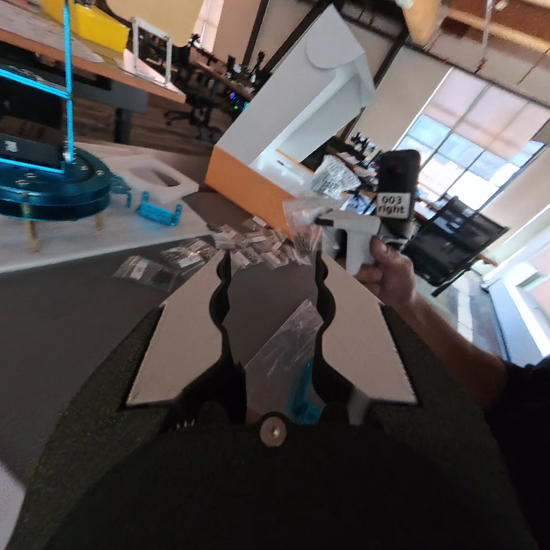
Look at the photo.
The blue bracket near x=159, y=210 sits 353 mm from the camera.
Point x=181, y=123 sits 3307 mm from the camera.
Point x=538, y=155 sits 4093 mm from the camera.
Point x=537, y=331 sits 2532 mm from the camera.
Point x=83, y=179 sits 248 mm from the camera.
